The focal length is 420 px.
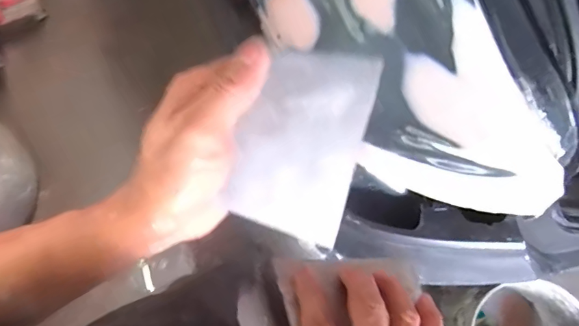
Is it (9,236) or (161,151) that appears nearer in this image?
(161,151)

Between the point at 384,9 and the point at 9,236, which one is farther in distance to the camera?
the point at 384,9

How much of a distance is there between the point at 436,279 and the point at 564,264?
0.228 m

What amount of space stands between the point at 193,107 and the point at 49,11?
5.538 feet

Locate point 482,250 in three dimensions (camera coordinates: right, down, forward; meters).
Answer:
(0.253, 0.115, 0.555)

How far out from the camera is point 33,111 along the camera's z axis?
1713 millimetres

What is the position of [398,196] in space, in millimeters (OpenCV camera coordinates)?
(150, 46, 579)

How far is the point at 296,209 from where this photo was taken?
277 mm

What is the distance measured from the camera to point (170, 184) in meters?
0.240

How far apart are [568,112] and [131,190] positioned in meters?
0.379

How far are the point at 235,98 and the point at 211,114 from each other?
1.7cm

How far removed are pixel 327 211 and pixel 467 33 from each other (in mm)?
199

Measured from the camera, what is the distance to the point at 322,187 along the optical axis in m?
0.276

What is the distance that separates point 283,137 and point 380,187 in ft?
1.109

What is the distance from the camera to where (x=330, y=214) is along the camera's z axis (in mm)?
276

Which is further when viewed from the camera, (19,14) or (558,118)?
(19,14)

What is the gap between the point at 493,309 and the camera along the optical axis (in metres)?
1.122

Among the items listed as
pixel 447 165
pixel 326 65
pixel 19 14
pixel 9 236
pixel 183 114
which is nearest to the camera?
pixel 183 114

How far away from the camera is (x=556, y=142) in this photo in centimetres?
38.8

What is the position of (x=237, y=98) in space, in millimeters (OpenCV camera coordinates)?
(-30, -37, 246)

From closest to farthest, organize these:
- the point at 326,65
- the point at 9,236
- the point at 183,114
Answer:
the point at 183,114 → the point at 326,65 → the point at 9,236

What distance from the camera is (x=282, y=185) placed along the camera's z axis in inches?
10.84

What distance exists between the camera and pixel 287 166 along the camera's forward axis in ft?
0.898
